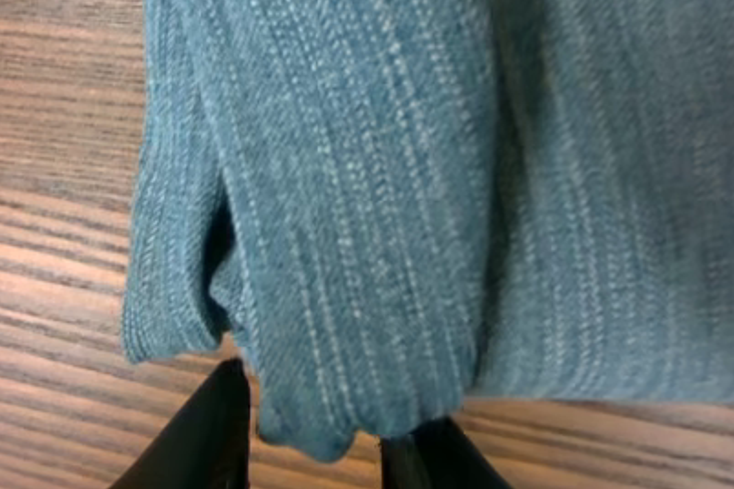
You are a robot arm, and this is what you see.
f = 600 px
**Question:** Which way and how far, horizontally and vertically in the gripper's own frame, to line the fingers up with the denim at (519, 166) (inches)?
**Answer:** Right 1.3 in and up 1.3 in

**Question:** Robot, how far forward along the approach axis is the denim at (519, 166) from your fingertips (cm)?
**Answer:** 1.6 cm

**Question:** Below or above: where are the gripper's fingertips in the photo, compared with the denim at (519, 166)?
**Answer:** Below

